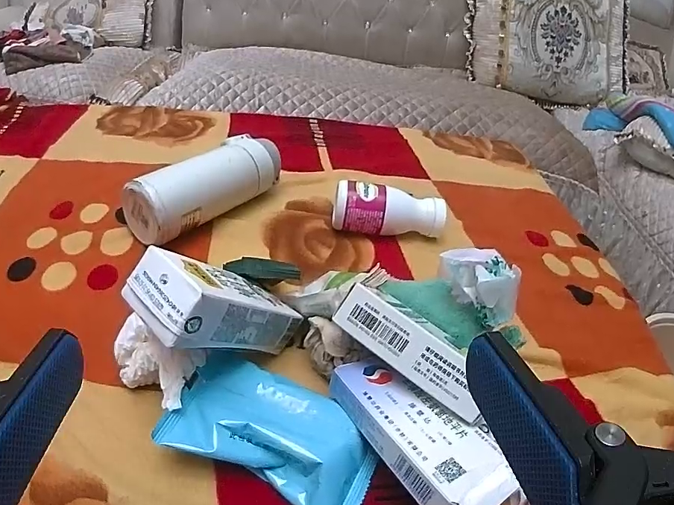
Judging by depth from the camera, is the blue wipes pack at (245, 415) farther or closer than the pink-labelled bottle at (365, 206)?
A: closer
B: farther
A: closer
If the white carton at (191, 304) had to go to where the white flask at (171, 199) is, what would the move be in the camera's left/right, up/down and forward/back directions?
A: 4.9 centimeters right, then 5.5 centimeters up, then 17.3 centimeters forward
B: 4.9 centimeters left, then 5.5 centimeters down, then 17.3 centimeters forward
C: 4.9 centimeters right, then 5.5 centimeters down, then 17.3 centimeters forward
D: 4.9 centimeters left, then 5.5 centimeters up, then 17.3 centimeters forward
D: 4.9 centimeters left, then 5.5 centimeters up, then 17.3 centimeters forward
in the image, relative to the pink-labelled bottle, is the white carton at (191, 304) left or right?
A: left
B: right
A: left
